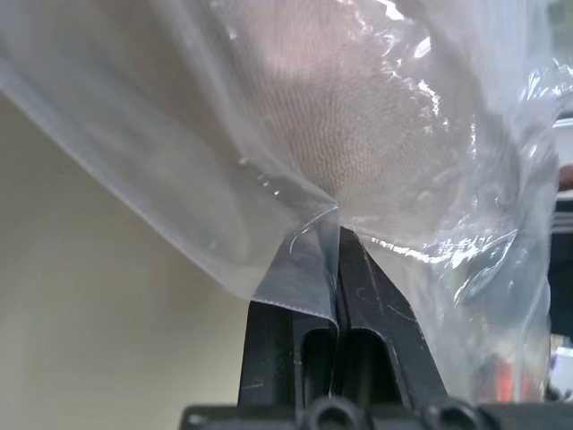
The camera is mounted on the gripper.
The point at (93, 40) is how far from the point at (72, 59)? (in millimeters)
A straight line from the point at (72, 59) to the point at (93, 40) would be 10 millimeters long.
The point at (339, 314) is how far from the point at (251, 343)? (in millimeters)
A straight line from the point at (251, 343) to the point at (339, 314) would be 17 millimeters long.
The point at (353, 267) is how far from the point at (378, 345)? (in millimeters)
A straight line from the point at (378, 345) to the point at (353, 267) would be 17 millimeters long.
